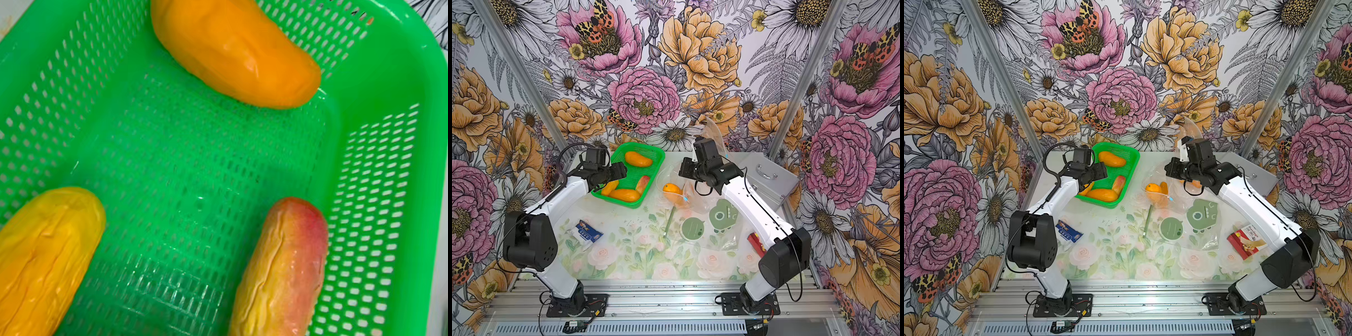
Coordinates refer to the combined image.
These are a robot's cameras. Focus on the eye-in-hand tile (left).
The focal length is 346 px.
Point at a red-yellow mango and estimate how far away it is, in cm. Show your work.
Pixel: (277, 290)
Opposite edges: (242, 274), (316, 304)
Span in pixels = √((316 − 242)² + (304 − 274)²) = 80 px
Physical span ≈ 5.3 cm
Distance = focal length × physical span / span in pixels = 346 × 5.3 / 80 = 22.9 cm
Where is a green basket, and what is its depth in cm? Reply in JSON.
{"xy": [438, 81], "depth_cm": 26.5}
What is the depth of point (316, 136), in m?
0.325
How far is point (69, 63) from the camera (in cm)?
20.7
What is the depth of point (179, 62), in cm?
27.5
